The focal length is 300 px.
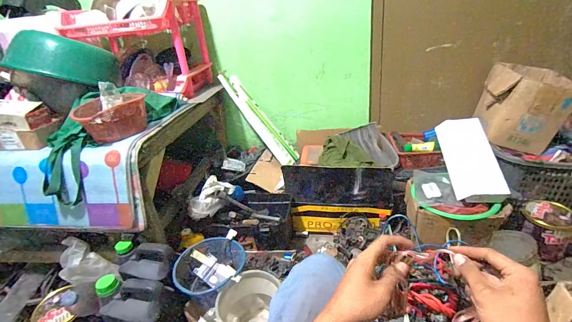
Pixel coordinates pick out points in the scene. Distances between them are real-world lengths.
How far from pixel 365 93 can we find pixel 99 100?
40.33 inches

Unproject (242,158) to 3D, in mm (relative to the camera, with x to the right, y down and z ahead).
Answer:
(-214, -12, 1453)

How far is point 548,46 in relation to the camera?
1121 millimetres

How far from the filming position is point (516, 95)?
1.007 metres

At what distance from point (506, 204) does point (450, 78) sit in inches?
22.56

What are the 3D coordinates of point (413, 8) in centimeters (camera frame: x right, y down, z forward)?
(50.4, -60.4, 117.7)

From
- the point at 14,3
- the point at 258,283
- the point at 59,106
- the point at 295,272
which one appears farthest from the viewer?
the point at 14,3

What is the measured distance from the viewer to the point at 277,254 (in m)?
1.129

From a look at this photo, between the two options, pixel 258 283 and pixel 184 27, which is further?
pixel 184 27

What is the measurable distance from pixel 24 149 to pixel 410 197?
51.27 inches

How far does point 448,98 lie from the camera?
1298 millimetres

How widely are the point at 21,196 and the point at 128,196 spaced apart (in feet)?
1.194

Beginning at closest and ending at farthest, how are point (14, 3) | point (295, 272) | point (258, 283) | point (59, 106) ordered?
point (295, 272), point (258, 283), point (59, 106), point (14, 3)

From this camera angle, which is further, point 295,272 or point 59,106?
point 59,106

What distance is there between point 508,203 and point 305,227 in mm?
724

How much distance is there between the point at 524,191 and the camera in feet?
3.335

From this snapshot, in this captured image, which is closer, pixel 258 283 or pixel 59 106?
pixel 258 283

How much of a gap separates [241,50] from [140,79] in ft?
1.493

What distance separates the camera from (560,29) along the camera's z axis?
43.15 inches

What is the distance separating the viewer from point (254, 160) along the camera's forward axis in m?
1.427

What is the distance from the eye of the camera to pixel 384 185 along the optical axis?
45.30 inches

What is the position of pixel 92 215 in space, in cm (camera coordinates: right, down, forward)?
(-57.0, 16.0, 87.6)

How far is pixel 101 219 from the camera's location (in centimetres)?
88.1
